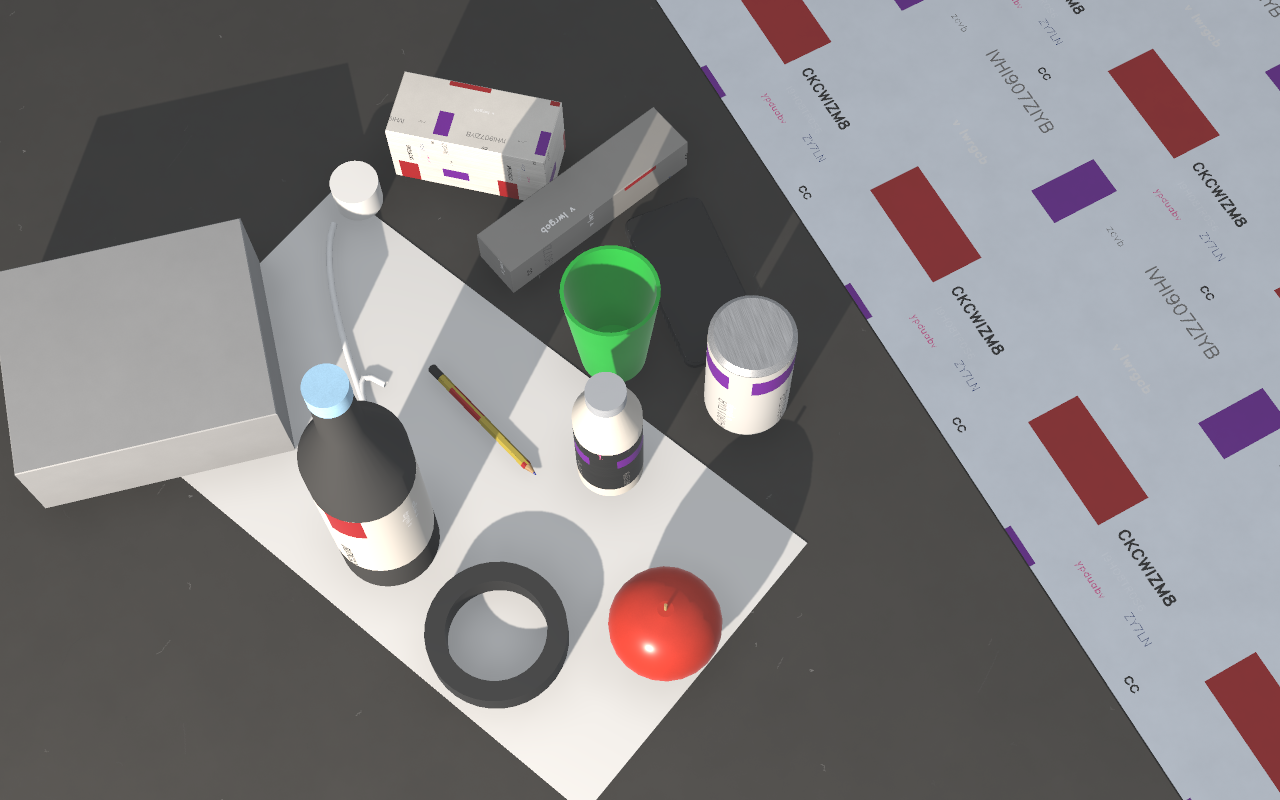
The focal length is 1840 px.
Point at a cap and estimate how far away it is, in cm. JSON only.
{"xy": [356, 190], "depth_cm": 149.3}
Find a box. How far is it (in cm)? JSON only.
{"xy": [140, 364], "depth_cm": 138.5}
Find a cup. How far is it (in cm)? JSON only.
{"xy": [611, 306], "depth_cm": 144.9}
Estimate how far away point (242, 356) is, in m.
1.387
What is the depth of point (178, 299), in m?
1.406
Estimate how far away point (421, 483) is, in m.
1.299
